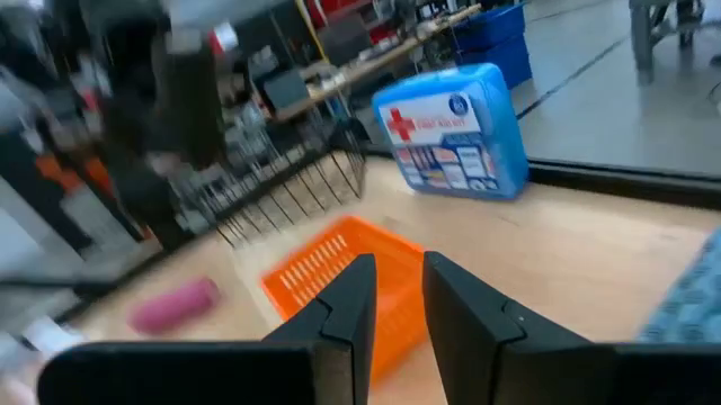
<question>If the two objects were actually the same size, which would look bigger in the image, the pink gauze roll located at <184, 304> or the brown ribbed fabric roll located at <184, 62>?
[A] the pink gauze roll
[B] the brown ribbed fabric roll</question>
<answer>B</answer>
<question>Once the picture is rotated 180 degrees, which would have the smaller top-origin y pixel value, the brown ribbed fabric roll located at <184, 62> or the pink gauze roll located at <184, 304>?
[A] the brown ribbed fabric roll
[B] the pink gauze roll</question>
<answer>B</answer>
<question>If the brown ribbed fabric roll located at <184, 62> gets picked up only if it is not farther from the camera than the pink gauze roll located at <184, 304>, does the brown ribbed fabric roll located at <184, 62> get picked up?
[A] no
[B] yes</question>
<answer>B</answer>
